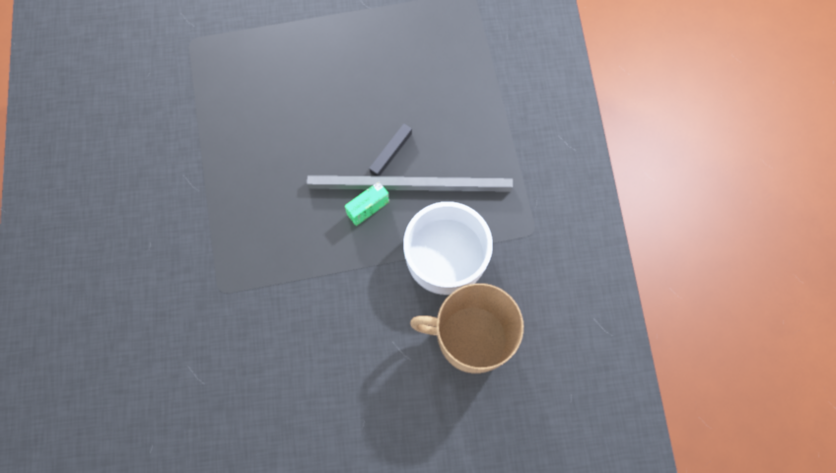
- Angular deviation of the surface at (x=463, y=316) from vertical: 90 deg
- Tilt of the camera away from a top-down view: 17 deg
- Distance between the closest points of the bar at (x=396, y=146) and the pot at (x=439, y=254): 89 millimetres
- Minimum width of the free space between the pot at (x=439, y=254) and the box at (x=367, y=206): 52 millimetres
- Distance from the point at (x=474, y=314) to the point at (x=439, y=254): 92 millimetres
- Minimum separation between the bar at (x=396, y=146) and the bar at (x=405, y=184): 4 millimetres
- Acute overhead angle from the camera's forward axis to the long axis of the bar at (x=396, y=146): 35 deg
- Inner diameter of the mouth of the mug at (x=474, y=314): 95 millimetres
